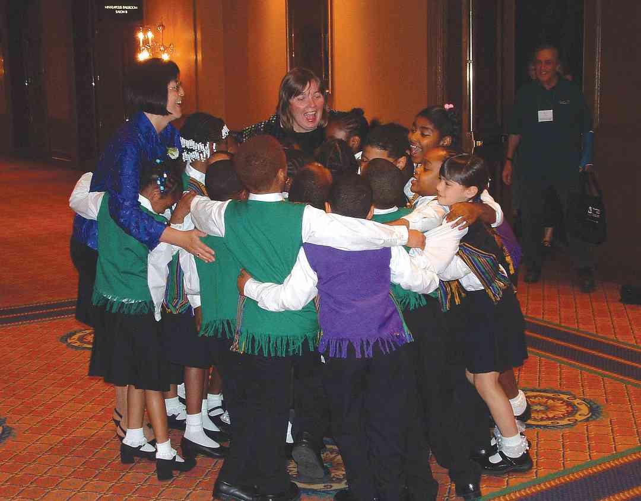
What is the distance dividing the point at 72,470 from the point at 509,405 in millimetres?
1782

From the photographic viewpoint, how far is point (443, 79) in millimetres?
7785

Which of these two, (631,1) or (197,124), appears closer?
(197,124)

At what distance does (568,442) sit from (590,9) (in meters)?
4.25

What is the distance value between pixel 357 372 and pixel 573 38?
18.0 feet

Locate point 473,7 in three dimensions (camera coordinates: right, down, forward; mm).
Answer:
(1311, -2087, 7629)

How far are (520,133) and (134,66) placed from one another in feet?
13.3

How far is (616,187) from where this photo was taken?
6832mm

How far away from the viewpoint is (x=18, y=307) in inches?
252

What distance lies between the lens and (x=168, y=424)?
13.5 ft

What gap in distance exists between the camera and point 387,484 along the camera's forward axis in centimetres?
301

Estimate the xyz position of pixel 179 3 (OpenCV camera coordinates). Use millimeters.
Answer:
(-2086, -3663, 13164)

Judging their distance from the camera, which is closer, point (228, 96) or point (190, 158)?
point (190, 158)

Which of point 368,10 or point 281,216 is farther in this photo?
point 368,10

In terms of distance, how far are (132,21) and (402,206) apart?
1339 cm

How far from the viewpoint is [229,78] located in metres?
12.4

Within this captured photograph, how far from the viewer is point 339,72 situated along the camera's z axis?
31.1 ft

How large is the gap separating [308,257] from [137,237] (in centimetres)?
80

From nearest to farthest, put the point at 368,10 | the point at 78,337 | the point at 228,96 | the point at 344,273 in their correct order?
the point at 344,273 → the point at 78,337 → the point at 368,10 → the point at 228,96

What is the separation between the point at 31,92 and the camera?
18.1m

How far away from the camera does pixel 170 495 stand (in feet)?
11.1

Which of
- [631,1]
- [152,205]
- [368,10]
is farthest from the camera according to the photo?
[368,10]

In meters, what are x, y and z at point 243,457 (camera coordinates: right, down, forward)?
(-0.28, 0.75, 3.21)
